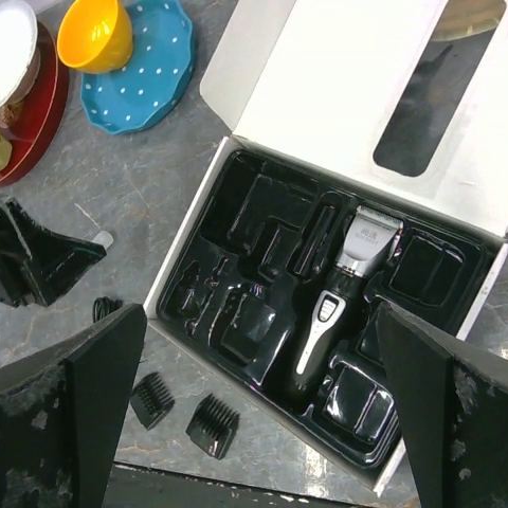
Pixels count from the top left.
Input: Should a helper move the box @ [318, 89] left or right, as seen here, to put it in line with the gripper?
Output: left
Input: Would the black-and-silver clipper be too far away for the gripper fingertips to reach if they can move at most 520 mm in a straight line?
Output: No
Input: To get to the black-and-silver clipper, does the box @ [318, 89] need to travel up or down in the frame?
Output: down
